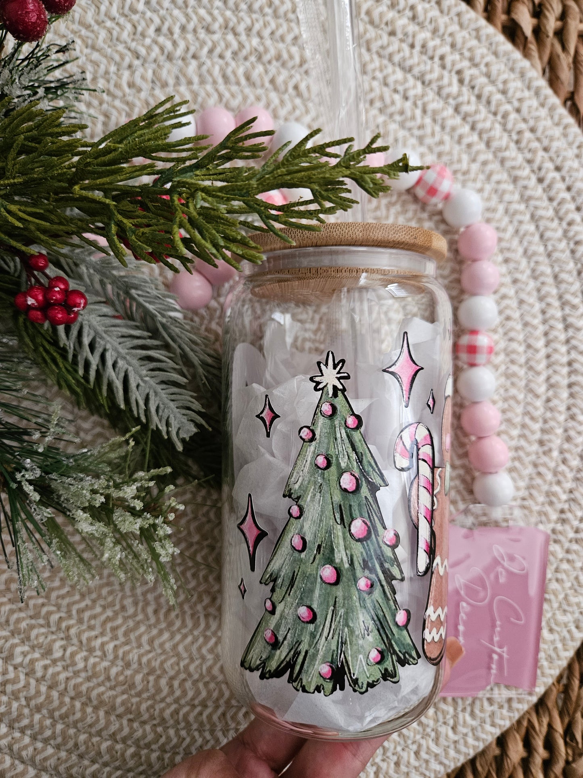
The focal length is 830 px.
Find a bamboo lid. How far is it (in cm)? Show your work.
Location: (358, 237)
Edges: (249, 235), (445, 242)
Size in pixels = √((445 − 249)² + (242 − 235)²) = 196 px
True size ≈ 6.2 cm
Depth = focal length × true size ÷ size in pixels = 830 × 6.2 ÷ 196 = 26.3 cm
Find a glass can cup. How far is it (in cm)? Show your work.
Location: (338, 480)
Edges: (330, 737), (346, 223)
Size in pixels = √((346 − 330)² + (737 − 223)²) = 514 px
True size ≈ 16.5 cm
Depth = focal length × true size ÷ size in pixels = 830 × 16.5 ÷ 514 = 26.6 cm
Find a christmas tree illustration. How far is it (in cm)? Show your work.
Location: (332, 564)
Edges: (329, 692), (332, 354)
Size in pixels = √((332 − 329)² + (692 − 354)²) = 338 px
True size ≈ 10.4 cm
Depth = focal length × true size ÷ size in pixels = 830 × 10.4 ÷ 338 = 25.5 cm
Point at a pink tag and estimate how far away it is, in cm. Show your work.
Location: (496, 605)
Edges: (487, 688), (500, 527)
Size in pixels = √((500 − 487)² + (688 − 527)²) = 162 px
True size ≈ 6.6 cm
Depth = focal length × true size ÷ size in pixels = 830 × 6.6 ÷ 162 = 33.8 cm
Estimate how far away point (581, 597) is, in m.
0.35
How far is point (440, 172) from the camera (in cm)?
33.3
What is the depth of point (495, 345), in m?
0.35
